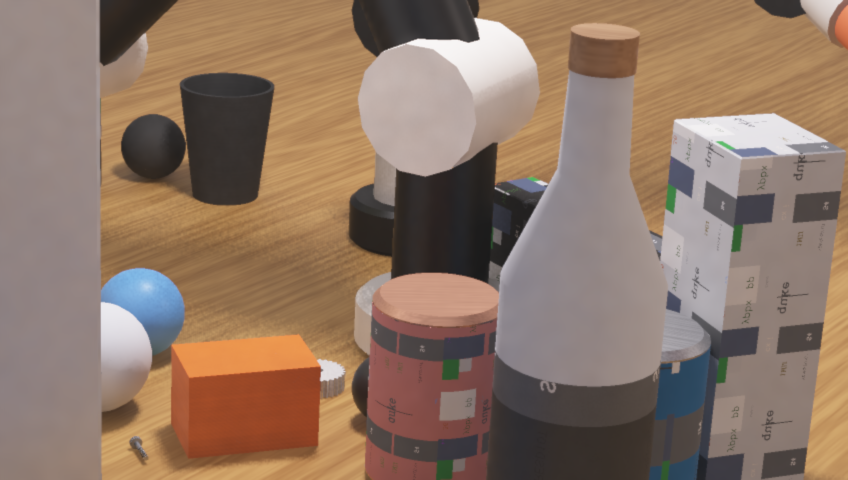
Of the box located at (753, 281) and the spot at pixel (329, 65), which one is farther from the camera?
The spot at pixel (329, 65)

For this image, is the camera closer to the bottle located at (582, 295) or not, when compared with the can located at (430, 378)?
Yes

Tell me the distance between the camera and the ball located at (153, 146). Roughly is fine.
1543 mm

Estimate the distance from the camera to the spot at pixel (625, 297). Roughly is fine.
839 mm

